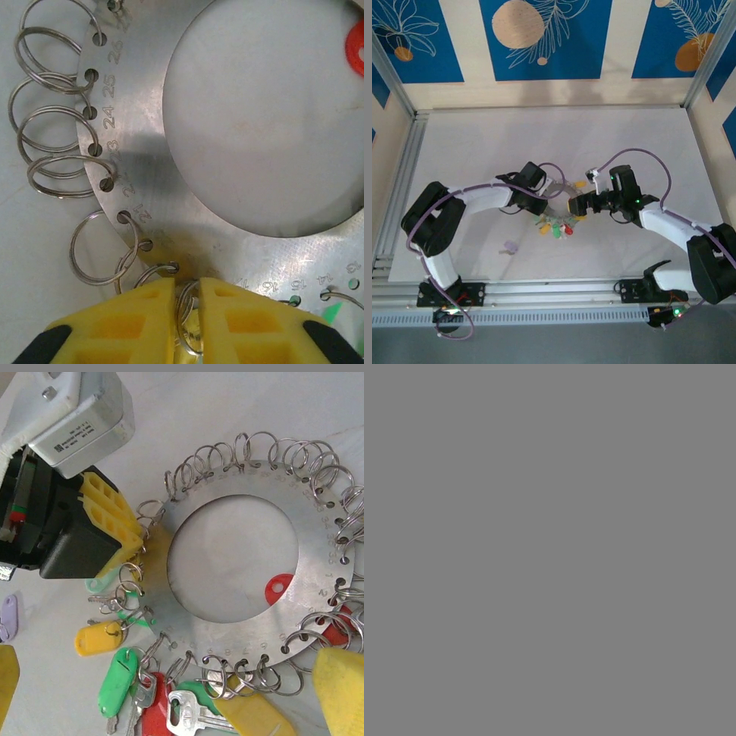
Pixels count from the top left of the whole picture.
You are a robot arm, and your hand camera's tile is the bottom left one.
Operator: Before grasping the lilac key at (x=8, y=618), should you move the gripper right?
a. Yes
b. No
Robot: b
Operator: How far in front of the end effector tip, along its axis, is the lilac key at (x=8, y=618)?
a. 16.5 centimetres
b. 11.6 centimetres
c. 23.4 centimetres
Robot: a
